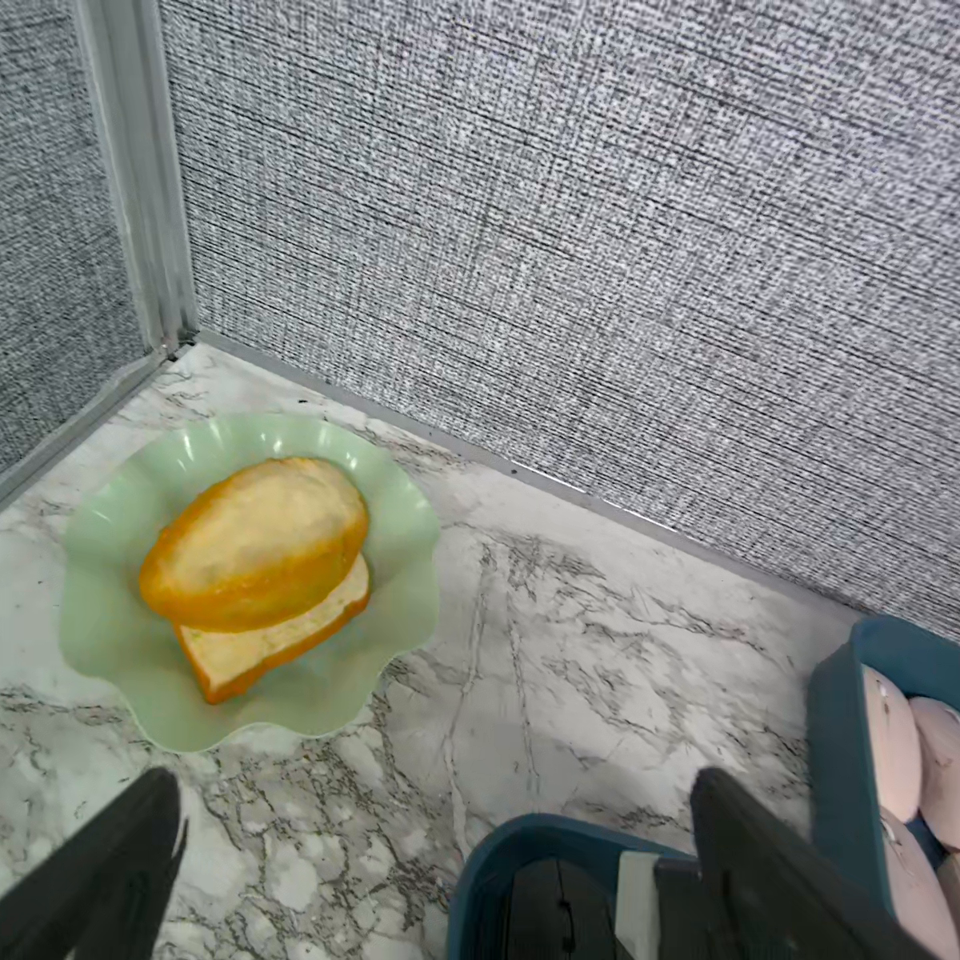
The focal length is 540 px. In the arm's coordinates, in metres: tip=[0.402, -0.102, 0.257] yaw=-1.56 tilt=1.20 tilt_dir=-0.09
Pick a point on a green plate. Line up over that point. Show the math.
Green plate: at (309, 694)
Where the gripper would land: (309, 921)
Offset right in the image ~ -0.016 m
Offset up in the image ~ 0.098 m
Image right, in the arm's axes = (cos(yaw), sin(yaw)) = (cos(-1.56), sin(-1.56)) = (0.011, -1.000)
Image up, in the arm's axes = (-sin(yaw), cos(yaw)) = (1.000, 0.011)
Move = offset right * image right + offset up * image up = -0.016 * (0.011, -1.000) + 0.098 * (1.000, 0.011) = (0.098, 0.017) m
New position = tip + move = (0.402, -0.102) + (0.098, 0.017) = (0.500, -0.085) m
Distance to move = sqrt(0.098**2 + 0.017**2) = 0.099 m
Already lined up (within 0.02 m)? 0.099 >= 0.02, so no
